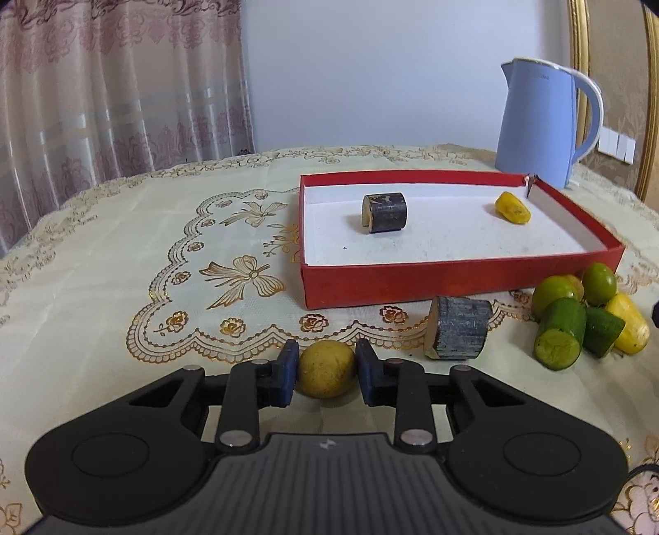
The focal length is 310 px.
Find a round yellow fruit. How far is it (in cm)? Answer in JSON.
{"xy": [326, 371], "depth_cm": 12.9}
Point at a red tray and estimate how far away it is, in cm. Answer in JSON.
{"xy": [453, 284], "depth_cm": 19.9}
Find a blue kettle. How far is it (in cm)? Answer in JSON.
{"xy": [544, 124], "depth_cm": 38.4}
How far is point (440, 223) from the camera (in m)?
0.301
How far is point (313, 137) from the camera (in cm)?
120.5
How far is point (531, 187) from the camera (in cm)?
35.3
